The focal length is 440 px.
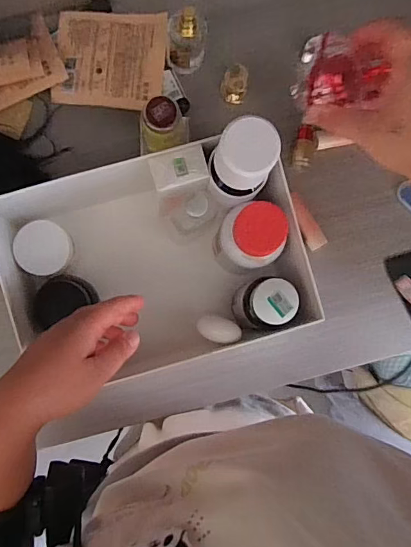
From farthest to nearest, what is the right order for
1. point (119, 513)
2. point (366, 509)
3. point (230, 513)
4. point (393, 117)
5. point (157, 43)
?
point (157, 43)
point (393, 117)
point (119, 513)
point (230, 513)
point (366, 509)

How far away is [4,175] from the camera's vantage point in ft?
1.63

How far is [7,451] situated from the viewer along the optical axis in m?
0.30

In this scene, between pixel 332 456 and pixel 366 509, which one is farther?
pixel 332 456

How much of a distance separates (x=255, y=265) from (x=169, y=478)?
0.22 m

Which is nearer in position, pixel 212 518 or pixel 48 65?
pixel 212 518

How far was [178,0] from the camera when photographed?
55.4cm

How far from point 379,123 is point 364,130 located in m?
0.01

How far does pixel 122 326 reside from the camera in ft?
1.39

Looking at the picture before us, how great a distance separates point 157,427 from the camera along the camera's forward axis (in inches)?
20.39

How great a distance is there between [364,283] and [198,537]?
1.255 ft

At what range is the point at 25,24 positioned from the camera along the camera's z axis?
0.53 metres

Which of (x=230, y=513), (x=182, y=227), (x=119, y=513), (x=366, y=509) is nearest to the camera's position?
(x=366, y=509)

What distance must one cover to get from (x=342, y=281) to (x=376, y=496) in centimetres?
34.7

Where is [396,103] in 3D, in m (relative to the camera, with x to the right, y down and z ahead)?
(0.154, -0.136, 0.385)

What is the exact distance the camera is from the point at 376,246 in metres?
0.55

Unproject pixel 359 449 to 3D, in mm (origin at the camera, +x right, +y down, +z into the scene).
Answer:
(101, 116, 285)

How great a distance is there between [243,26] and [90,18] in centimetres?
18.1

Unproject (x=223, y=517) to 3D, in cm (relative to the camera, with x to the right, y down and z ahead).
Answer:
(1.1, 14.9, 25.5)

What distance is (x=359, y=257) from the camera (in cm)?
55.6

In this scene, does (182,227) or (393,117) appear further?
(182,227)

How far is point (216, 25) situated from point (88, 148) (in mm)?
210

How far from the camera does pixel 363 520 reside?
223 mm
